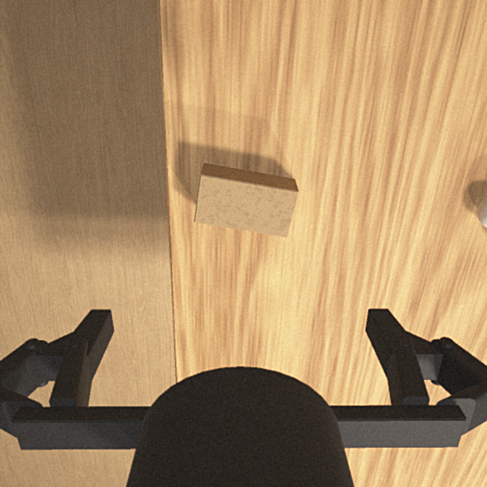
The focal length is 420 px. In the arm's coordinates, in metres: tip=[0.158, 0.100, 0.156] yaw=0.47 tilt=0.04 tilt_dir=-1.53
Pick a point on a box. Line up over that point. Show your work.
Box: pixel (245, 200)
Where the gripper would land: (243, 209)
Error right in the picture: about 0.002 m
Error up in the picture: about 0.006 m
Picture right, in the arm's axes = (cos(yaw), sin(yaw)) = (cos(0.47), sin(0.47)) = (0.892, 0.453)
Picture up, in the arm's axes = (-sin(yaw), cos(yaw)) = (-0.453, 0.892)
Move = error right * picture right + error up * picture up = 0.002 * (0.892, 0.453) + 0.006 * (-0.453, 0.892) = (-0.001, 0.006) m
New position = tip + move = (0.158, 0.100) + (-0.001, 0.006) = (0.157, 0.106) m
Distance to move = sqrt((-0.001)^2 + 0.006^2) = 0.006 m
Lined up already (within 0.02 m)? 0.006 < 0.02, so yes
